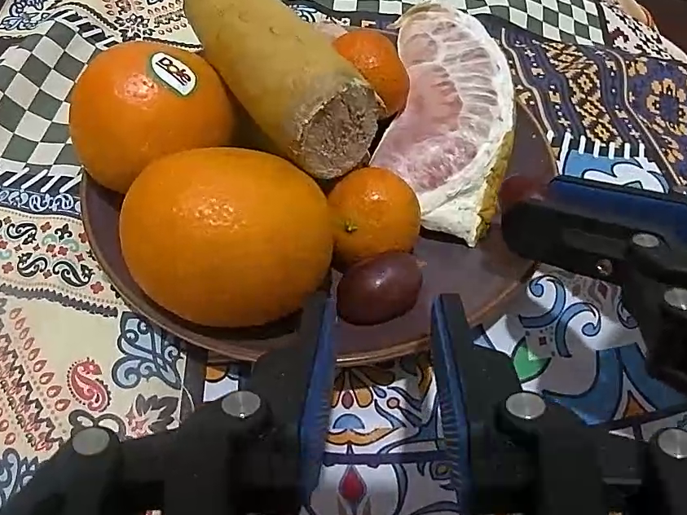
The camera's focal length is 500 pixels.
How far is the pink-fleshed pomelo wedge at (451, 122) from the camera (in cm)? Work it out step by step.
Real size ≈ 4.5 cm
Endpoints: (402, 113), (513, 134)
Size in the image = √((513 - 402)² + (134 - 113)²) = 113 px
Distance = focal length × real size / size in the image = 500 × 4.5 / 113 = 19.9 cm
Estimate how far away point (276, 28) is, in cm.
15.6
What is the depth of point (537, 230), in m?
0.14
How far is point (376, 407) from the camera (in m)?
0.15
